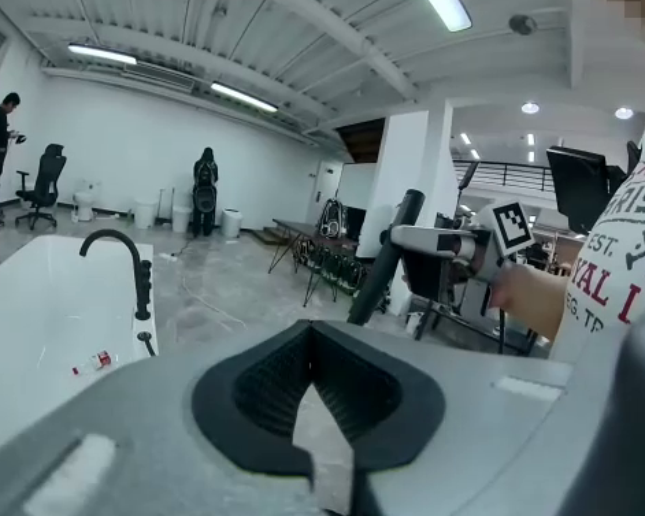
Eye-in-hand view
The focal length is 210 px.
depth reading for pixel x=490, y=284: 0.22 metres
z offset pixel x=134, y=133 from pixel x=437, y=189: 0.34 metres
measured depth of pixel x=312, y=233: 2.16 metres
